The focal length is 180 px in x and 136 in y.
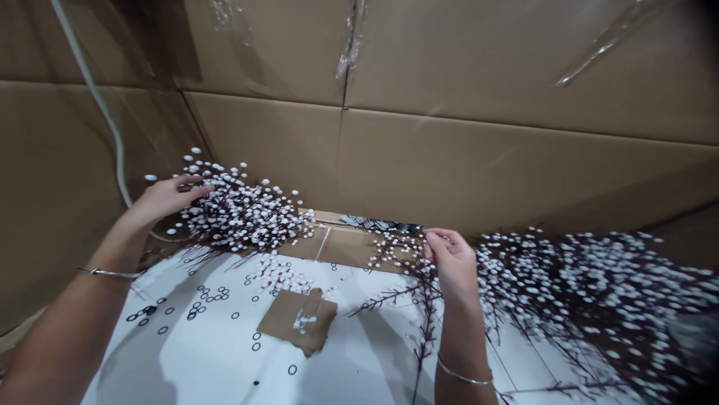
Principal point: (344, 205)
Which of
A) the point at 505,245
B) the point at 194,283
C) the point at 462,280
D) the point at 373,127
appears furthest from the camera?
the point at 505,245

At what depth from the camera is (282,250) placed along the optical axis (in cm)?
50.5

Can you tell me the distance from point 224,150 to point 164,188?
0.775 ft

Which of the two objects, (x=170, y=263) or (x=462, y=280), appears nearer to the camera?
(x=462, y=280)

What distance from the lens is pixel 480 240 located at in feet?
1.841

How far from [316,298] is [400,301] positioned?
19.4 centimetres

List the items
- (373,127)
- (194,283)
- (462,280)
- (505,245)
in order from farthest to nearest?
(505,245) > (194,283) > (373,127) > (462,280)

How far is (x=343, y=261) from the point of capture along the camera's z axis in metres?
0.496

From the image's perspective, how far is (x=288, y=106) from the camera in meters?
0.359

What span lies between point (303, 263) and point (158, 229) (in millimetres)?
353

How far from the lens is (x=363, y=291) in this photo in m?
0.421

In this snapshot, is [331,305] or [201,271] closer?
[331,305]

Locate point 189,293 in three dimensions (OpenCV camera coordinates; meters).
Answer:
(-0.340, 0.256, 0.389)

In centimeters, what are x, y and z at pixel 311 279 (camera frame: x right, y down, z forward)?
(-8.0, 24.0, 43.6)

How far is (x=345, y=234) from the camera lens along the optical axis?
58.9 cm

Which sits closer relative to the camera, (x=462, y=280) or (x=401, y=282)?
(x=462, y=280)

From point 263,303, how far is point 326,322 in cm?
14.6

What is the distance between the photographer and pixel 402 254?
0.519 metres

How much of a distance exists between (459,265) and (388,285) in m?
0.257

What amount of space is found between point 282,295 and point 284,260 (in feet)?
0.373

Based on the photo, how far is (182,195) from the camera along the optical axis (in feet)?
0.955

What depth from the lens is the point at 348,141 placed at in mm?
394

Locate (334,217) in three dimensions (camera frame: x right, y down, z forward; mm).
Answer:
(-34, 58, 675)
